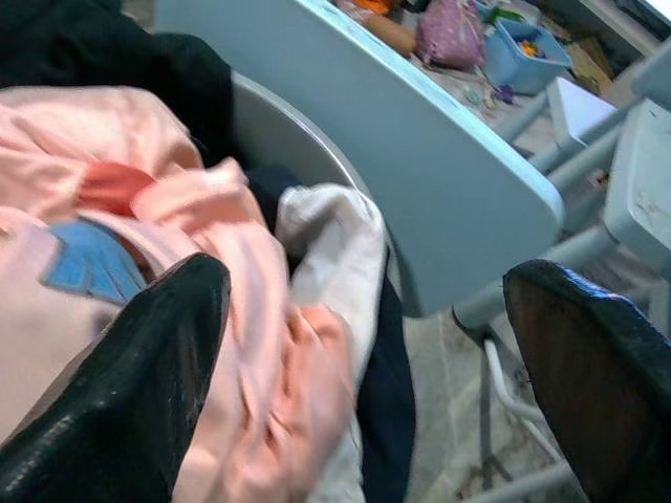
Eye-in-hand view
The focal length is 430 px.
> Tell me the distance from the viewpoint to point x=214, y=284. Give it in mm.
92 millimetres
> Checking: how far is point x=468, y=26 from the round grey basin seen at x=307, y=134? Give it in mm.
1417 millimetres
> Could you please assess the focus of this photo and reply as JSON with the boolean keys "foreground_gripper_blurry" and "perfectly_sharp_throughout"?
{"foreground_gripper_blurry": true, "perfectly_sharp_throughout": false}
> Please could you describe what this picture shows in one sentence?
A dark two-fingered gripper is held over a pile of pink, white and dark fabric in a rounded grey container, with a pale blue panel beside it and assorted items, including a blue bin, in the background.
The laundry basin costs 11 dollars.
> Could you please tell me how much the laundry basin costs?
11 dollars
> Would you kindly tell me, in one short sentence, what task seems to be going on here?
A gripper seems to be handling a pile of clothes or fabric.
